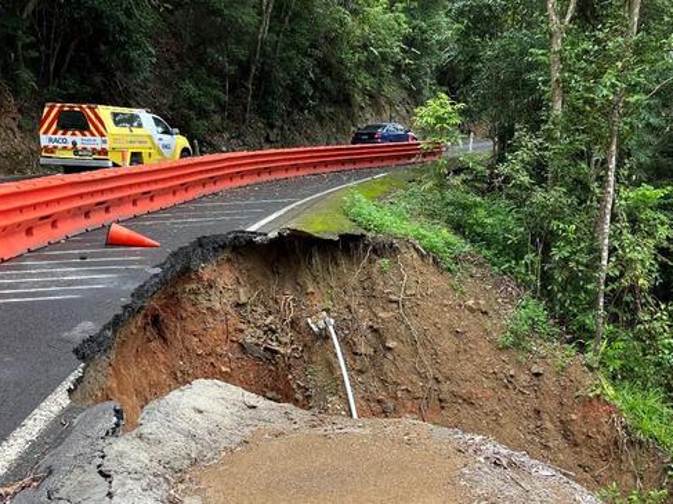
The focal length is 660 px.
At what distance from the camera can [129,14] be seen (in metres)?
19.7

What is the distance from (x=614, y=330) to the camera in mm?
9132

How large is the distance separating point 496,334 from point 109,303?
512cm

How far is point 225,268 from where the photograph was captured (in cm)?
830

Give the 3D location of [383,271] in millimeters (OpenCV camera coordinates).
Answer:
(645, 266, 9033)

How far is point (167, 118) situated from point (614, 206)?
17.1 meters

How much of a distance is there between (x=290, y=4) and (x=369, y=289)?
63.5 feet

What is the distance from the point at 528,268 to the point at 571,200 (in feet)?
3.95

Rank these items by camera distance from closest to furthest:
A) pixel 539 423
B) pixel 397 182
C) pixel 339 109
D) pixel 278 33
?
pixel 539 423 → pixel 397 182 → pixel 278 33 → pixel 339 109

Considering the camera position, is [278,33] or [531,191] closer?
[531,191]

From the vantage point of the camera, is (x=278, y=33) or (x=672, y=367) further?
(x=278, y=33)

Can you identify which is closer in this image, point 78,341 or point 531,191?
point 78,341

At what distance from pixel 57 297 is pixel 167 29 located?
20803 mm

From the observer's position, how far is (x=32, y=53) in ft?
60.4

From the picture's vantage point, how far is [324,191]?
14949 mm

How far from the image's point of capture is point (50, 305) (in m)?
5.95

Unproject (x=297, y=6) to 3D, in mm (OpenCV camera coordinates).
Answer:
(-1506, -9578, 25642)

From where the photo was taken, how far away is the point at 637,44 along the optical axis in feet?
28.1

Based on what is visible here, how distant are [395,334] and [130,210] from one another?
4.96 metres

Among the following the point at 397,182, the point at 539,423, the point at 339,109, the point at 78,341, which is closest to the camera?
the point at 78,341

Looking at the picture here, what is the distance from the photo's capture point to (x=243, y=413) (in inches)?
177

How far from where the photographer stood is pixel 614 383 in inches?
337

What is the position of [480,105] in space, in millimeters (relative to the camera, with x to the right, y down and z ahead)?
(3494, -3561, 15964)
